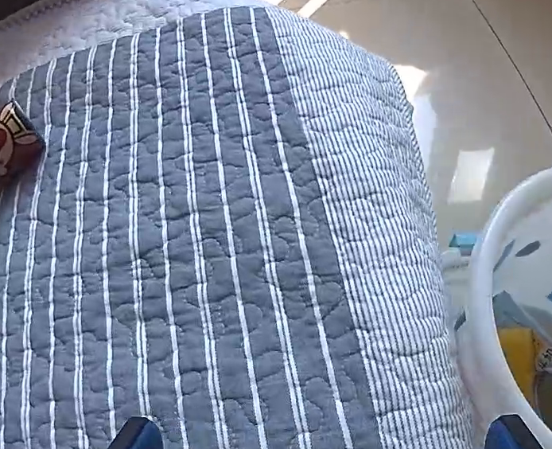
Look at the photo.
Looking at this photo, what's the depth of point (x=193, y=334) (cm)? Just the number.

27.5

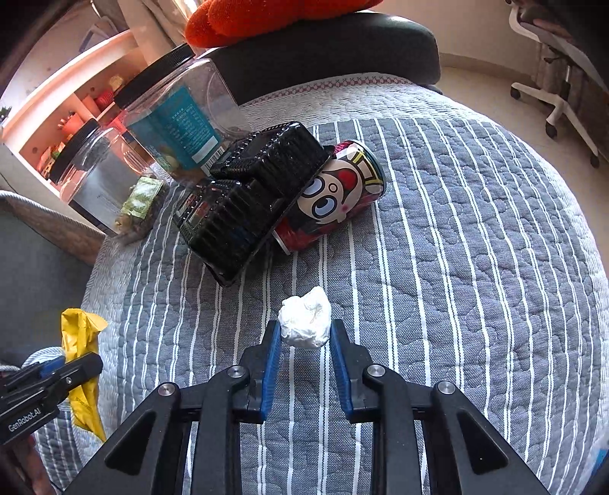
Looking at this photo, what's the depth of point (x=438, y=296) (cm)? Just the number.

13.6

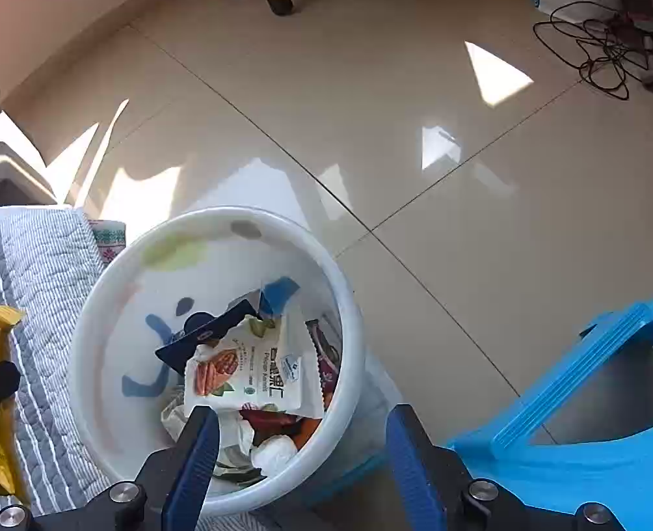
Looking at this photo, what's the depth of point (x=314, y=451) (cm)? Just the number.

17.6

